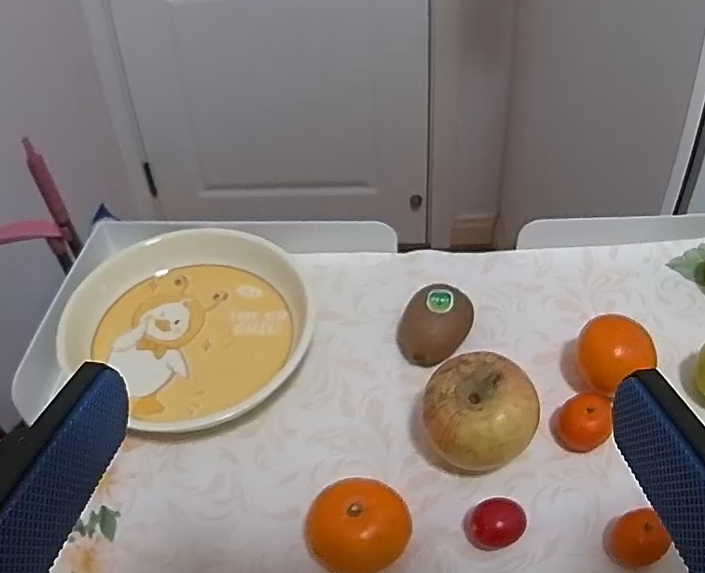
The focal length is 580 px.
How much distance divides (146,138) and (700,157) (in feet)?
4.197

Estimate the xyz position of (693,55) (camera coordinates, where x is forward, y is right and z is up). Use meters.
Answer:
(0.422, 0.310, 0.200)

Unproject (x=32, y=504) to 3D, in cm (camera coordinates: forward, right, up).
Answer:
(7.3, -4.8, -3.5)

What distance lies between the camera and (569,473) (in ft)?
1.086

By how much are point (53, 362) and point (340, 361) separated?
0.719ft

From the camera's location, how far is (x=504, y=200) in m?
1.395

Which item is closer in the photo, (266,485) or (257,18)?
(266,485)

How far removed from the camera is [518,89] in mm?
1171

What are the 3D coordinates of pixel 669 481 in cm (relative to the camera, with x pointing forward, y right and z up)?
(8.5, 5.4, -3.6)

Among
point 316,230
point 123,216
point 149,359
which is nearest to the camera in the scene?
point 149,359

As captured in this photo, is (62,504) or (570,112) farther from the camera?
(570,112)

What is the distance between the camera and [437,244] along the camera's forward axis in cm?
158.2

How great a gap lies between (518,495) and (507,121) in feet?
3.761

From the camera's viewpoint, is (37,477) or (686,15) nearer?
(37,477)

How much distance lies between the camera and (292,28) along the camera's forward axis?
3.832 feet

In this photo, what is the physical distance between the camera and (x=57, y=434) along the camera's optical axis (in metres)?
0.084

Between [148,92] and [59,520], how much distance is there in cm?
138.3

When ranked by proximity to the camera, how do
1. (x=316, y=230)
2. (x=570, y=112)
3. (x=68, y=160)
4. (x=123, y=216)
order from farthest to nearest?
(x=123, y=216)
(x=68, y=160)
(x=570, y=112)
(x=316, y=230)

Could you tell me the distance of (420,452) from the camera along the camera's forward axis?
1.160 feet

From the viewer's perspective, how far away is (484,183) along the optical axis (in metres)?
1.441

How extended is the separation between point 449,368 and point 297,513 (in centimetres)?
12.7

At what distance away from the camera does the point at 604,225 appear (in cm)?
45.2

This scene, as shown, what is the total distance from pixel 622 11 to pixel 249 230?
1.625 feet
